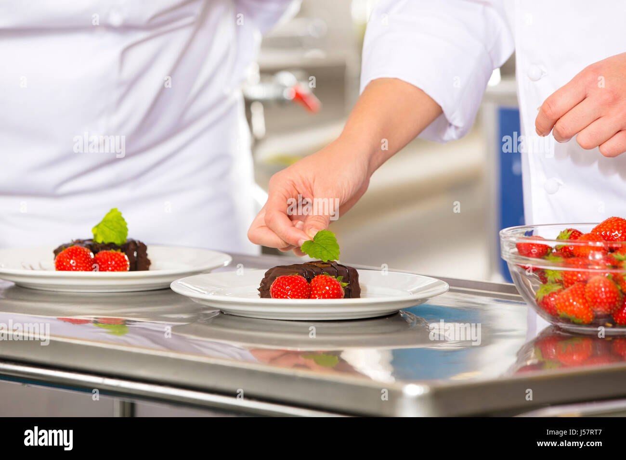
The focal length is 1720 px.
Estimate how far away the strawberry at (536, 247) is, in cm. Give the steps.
Edges: (516, 247), (551, 247)
Physical span ~ 3.2 cm
Apparent span = 551 - 516 = 35 px
Distance from the camera = focal length * physical span / apparent span = 1720 * 3.2 / 35 = 157.3 cm
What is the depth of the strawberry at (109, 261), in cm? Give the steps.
Edges: (94, 261), (129, 261)
Physical span ~ 3.5 cm
Apparent span = 129 - 94 = 35 px
Distance from the camera = focal length * physical span / apparent span = 1720 * 3.5 / 35 = 172.0 cm
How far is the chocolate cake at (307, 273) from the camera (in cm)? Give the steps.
Edges: (261, 279), (358, 279)
Physical span ~ 9.2 cm
Apparent span = 358 - 261 = 97 px
Distance from the camera = focal length * physical span / apparent span = 1720 * 9.2 / 97 = 163.1 cm
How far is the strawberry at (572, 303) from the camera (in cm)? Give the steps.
Edges: (576, 283), (576, 323)
Physical span ~ 3.6 cm
Apparent span = 323 - 283 = 40 px
Distance from the camera = focal length * physical span / apparent span = 1720 * 3.6 / 40 = 154.8 cm
